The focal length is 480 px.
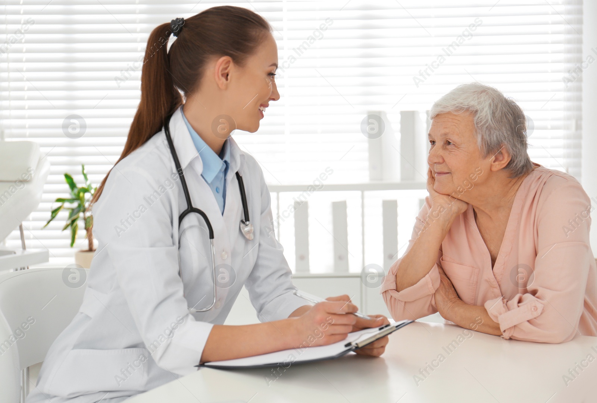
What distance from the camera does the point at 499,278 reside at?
134 cm

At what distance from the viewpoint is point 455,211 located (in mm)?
1436

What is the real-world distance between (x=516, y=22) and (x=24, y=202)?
9.68ft

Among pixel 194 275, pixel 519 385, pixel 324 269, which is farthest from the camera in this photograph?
pixel 324 269

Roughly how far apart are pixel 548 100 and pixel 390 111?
0.98m

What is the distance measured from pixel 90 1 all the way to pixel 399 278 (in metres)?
2.78

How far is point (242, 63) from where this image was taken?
1172 mm

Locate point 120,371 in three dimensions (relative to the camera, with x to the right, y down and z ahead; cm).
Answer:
(-38, 36, 102)

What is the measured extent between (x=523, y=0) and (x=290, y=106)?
1.57m

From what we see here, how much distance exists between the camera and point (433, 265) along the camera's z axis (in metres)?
1.38

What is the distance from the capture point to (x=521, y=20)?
9.70ft

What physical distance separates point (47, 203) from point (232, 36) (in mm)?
2536

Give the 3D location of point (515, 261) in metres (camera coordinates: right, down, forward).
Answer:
(0.60, 0.17, 1.33)

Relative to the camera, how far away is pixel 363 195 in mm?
2611

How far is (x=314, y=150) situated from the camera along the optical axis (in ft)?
10.1

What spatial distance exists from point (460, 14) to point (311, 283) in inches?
75.3

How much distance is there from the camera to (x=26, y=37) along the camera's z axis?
3.12 m

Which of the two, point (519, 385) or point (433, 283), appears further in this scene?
point (433, 283)

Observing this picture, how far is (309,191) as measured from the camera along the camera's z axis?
2.59 metres

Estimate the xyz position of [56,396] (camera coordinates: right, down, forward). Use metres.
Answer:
(-0.51, 0.41, 1.02)

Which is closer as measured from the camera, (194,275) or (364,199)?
(194,275)

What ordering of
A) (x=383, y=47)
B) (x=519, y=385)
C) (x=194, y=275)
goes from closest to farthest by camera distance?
(x=519, y=385)
(x=194, y=275)
(x=383, y=47)
